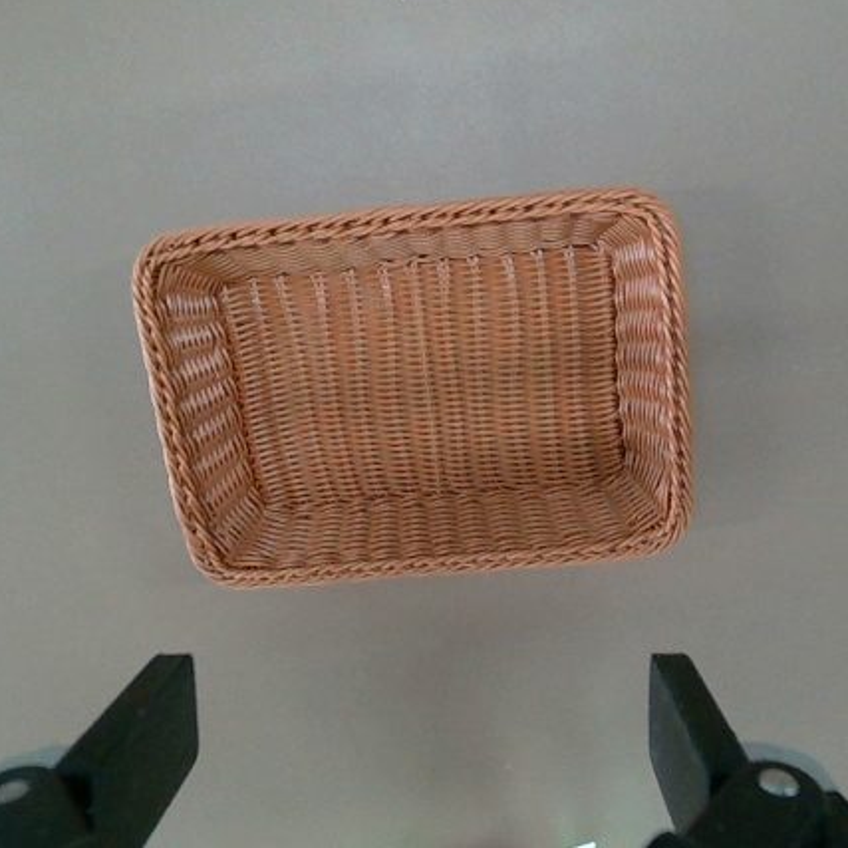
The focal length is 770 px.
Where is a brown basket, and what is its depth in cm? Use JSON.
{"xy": [412, 390], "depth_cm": 54.8}
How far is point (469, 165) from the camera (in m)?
0.515
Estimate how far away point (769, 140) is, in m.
0.509
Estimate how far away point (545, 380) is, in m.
0.546
